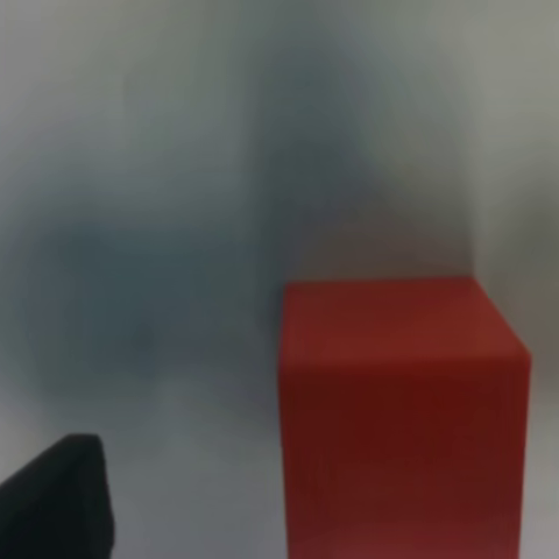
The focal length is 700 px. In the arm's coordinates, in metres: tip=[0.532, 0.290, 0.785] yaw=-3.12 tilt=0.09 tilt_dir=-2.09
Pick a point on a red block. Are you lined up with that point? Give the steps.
Red block: at (404, 409)
Spot straight below the gripper: (364, 456)
Offset right in the image ≈ 0.006 m
Offset up in the image ≈ 0.011 m
Image right, in the arm's axes = (cos(yaw), sin(yaw)) = (cos(-3.12), sin(-3.12)) = (-1.000, -0.022)
Image up, in the arm's axes = (-sin(yaw), cos(yaw)) = (0.022, -1.000)
Move = offset right · image right + offset up · image up = 0.006 · (-1.000, -0.022) + 0.011 · (0.022, -1.000) = (-0.006, -0.011) m
Goal = tip + move = (0.532, 0.290) + (-0.006, -0.011) = (0.526, 0.279) m
Length of the move = √((-0.006)² + (-0.011)²) = 0.013 m
Lined up (within 0.02 m)? 0.013 < 0.02, so yes
